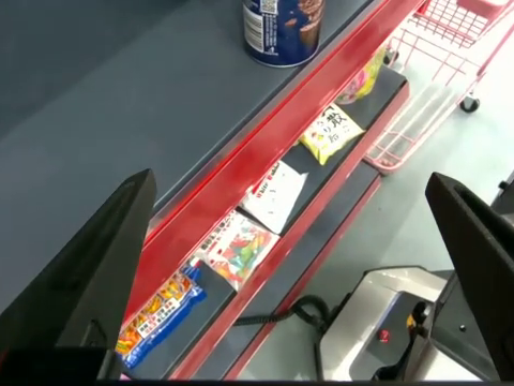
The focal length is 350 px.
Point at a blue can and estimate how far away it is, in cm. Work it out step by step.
Location: (281, 20)
Edge pixels: (244, 33), (318, 33)
Apparent size = 318 - 244 = 74 px
Physical size ≈ 5.8 cm
Depth = focal length · physical size / apparent size = 350 · 5.8 / 74 = 27.4 cm
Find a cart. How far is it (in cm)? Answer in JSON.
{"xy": [456, 31], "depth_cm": 70.0}
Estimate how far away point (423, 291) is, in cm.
91.7
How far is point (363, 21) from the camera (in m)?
0.312
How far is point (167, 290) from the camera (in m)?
0.571
